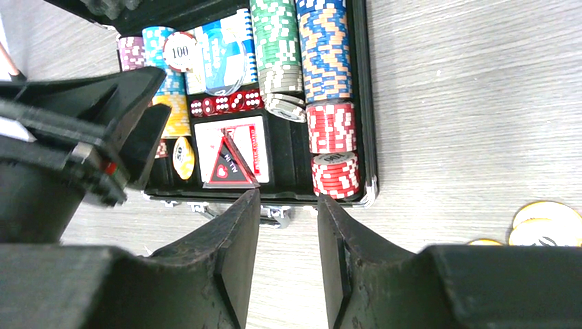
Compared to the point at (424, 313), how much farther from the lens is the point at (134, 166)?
20.6 centimeters
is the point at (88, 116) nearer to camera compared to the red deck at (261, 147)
yep
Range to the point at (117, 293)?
3.5 centimeters
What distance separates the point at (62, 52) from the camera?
47.6 centimeters
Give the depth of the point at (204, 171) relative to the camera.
33.3 centimeters
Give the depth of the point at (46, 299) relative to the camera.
3.1 centimeters
